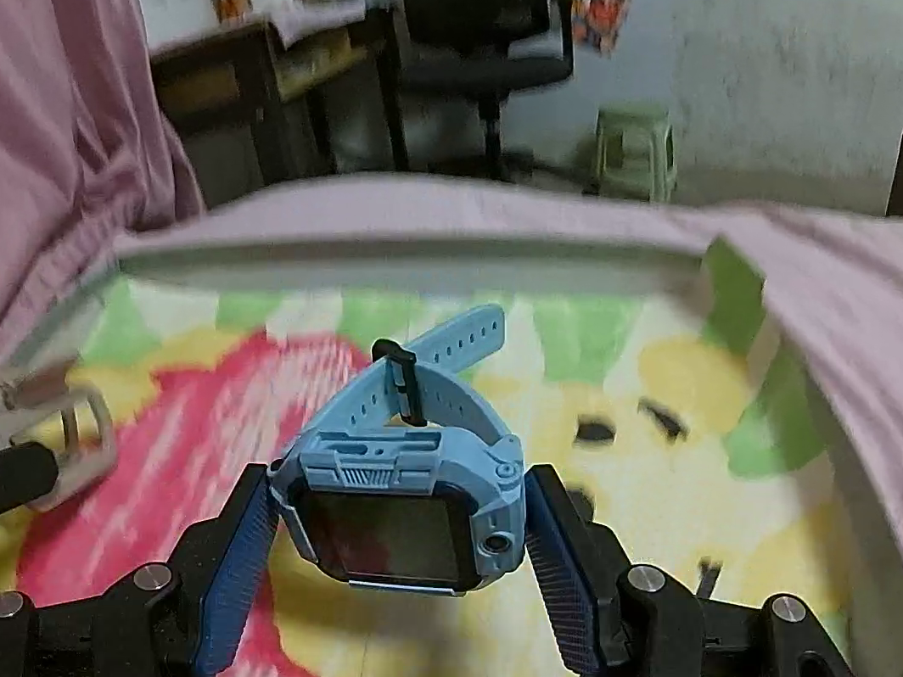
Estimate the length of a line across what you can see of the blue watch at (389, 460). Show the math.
Real size ≈ 5.3 cm
Edges: (269, 476), (520, 443)
Size in the image = √((520 − 269)² + (476 − 443)²) = 253 px
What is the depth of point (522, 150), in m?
1.85
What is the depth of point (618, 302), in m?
0.25
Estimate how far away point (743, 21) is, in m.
1.33
